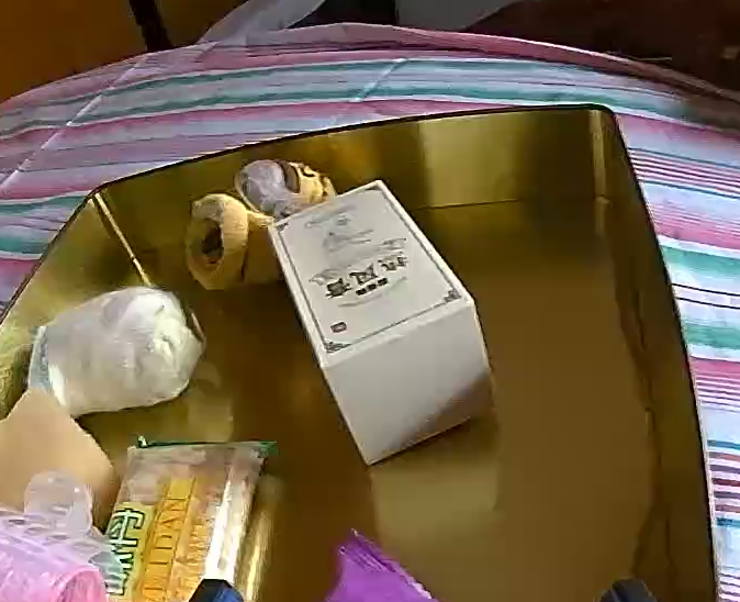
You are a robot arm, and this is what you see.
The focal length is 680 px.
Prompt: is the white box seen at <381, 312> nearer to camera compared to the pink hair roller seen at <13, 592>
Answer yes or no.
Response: No

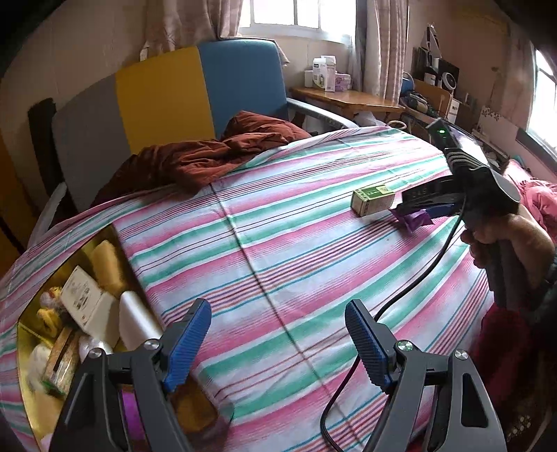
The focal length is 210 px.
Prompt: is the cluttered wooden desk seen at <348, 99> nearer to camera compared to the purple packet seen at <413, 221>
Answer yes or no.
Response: No

